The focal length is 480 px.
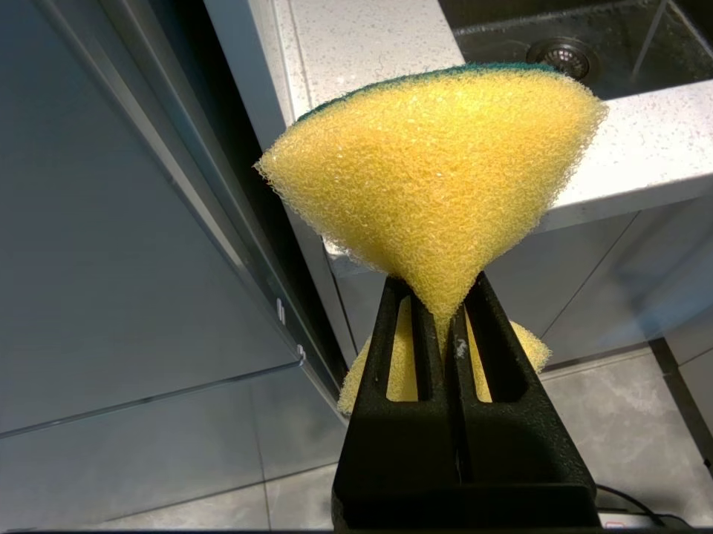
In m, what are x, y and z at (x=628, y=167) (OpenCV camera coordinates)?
(0.230, -0.084, 0.386)

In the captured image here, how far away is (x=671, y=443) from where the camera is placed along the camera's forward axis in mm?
983

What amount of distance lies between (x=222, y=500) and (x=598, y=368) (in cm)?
90.0

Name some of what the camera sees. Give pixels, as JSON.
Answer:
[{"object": "yellow sponge", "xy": [430, 172]}]

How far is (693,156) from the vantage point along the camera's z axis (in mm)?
386

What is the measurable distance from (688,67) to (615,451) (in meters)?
0.772

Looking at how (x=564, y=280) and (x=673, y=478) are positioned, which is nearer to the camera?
(x=564, y=280)

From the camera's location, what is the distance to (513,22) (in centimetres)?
80.7

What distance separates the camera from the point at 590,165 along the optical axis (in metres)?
0.390

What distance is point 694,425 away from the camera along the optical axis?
972mm

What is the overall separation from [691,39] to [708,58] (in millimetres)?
47

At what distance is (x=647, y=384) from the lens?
1046 mm

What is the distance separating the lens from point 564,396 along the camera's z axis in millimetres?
1062

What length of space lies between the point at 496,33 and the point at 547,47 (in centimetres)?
9.2

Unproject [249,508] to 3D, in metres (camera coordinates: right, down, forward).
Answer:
(-0.228, 0.520, 1.042)

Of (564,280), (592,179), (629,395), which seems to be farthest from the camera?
(629,395)

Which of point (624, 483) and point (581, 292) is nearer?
point (581, 292)

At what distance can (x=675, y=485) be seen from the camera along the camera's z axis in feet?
3.104
